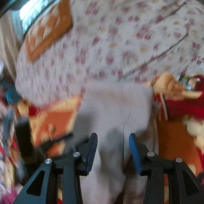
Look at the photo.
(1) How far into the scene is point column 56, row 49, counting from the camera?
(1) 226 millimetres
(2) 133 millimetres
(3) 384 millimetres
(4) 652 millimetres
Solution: (3)
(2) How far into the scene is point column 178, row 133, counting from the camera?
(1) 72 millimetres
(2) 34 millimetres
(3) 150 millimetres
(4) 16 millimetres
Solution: (3)
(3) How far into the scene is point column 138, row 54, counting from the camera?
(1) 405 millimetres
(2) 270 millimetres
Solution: (2)
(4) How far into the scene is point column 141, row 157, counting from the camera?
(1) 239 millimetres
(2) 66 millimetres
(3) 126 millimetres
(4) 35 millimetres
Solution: (2)
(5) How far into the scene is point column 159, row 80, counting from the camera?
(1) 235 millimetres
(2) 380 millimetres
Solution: (1)
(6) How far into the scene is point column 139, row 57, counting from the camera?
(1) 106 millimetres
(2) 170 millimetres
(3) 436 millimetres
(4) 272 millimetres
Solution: (4)
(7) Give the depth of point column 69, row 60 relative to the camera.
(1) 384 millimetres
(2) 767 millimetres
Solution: (1)
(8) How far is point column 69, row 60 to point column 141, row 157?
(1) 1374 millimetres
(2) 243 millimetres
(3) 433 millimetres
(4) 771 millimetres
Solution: (3)
